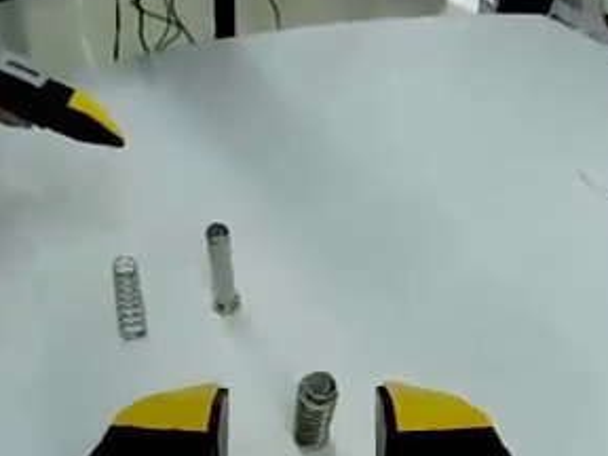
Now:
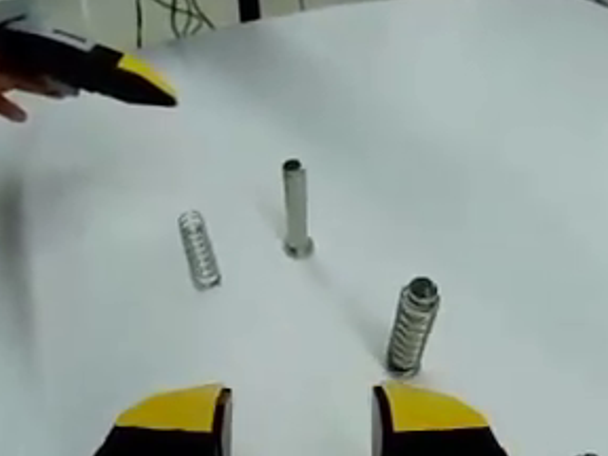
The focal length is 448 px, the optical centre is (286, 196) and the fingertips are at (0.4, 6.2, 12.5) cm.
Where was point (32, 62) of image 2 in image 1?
out of view
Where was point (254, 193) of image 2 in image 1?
[192, 239]
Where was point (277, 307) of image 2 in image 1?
[198, 365]
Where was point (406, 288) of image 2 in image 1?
[303, 382]
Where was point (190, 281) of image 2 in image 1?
[118, 330]
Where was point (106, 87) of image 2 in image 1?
[57, 124]
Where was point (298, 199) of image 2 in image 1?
[223, 263]
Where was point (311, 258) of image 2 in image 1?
[238, 316]
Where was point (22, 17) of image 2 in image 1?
out of view
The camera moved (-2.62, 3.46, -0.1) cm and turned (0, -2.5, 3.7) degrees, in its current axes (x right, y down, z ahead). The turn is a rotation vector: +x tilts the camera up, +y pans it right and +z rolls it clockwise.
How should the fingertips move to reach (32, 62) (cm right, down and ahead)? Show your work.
In image 1: out of view, so can't triangulate
Estimated depth ≈ 25.2 cm
Right of the camera ≈ -16.8 cm
Down from the camera ≈ -8.8 cm
Offset = (right, down, depth) - fingertips = (-16.8, -8.8, 25.2) - (0.4, 6.2, 12.5) = (-17.2, -15.0, 12.7) cm
Between the fingers? no
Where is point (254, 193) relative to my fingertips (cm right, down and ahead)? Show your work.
In image 1: (192, 239)
Lens distortion: small
Without the rotation = (192, 239) rotated by (0, 2.5, -3.7) degrees = (215, 244)
Shift in y = 244 - 193 = 51 px
Pixels from centre = 244 - 196 = 48 px
Depth = (focal length × move down - pixels from centre × move ahead) / shift = (448 × 3.46 - 48 × (-0.1)) / 51 = (1550.08 - (-4.8)) / 51 = 1554.88 / 51 = 30.5 cm
Right of the camera = (x - centre x) × depth / focal length = (254 - 286) × 30.5 / 448 = -2.2 cm
Down from the camera = (y - centre y) × depth / focal length = (193 - 196) × 30.5 / 448 = -0.2 cm
Offset = (right, down, depth) - fingertips = (-2.2, -0.2, 30.5) - (0.4, 6.2, 12.5) = (-2.6, -6.4, 18.0) cm
Between the fingers? no
